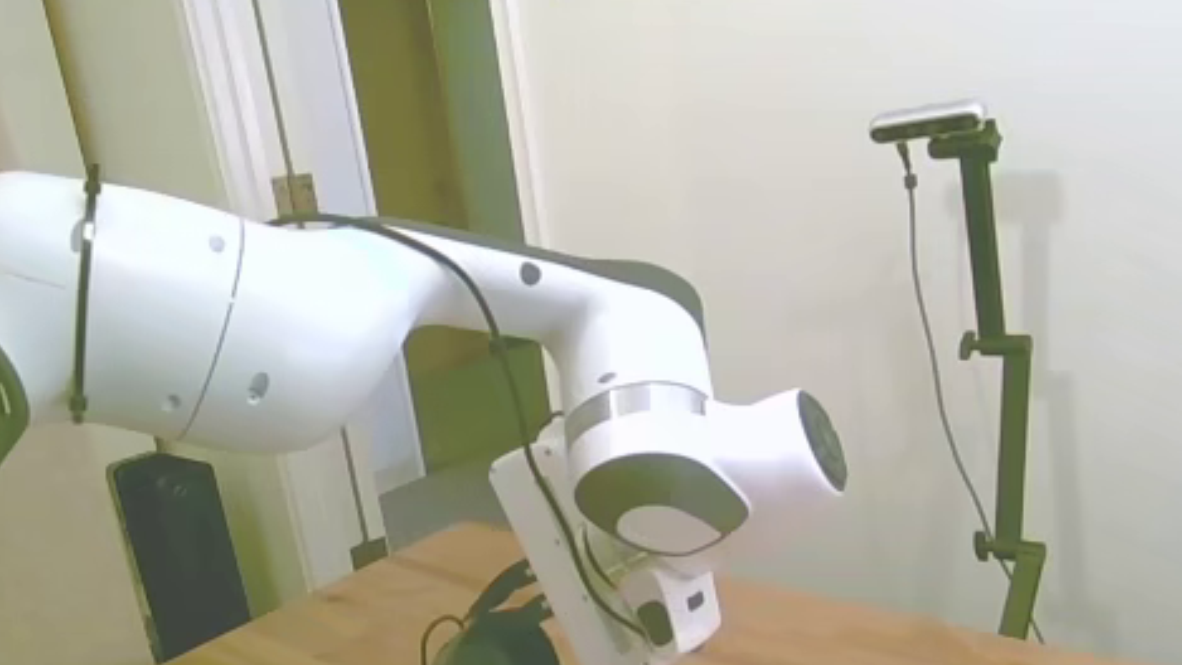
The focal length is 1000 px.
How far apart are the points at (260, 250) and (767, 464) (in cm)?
30.4
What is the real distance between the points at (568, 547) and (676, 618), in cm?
10.0
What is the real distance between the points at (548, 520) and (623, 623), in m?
0.092
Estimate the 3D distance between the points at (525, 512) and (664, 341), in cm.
21.1
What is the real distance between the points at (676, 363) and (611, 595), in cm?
20.5
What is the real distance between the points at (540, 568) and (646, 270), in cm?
24.8
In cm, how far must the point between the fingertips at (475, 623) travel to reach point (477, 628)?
1.6
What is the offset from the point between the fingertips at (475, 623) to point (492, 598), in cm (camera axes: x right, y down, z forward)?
1.8, -2.6, -2.9
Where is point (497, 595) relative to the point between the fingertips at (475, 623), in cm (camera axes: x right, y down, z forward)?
2.2, -2.9, -3.3
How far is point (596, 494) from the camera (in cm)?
56.3
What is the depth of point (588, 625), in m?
0.722
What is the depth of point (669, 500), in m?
0.554
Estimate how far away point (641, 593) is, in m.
0.670
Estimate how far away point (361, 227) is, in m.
0.507
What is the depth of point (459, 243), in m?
0.551
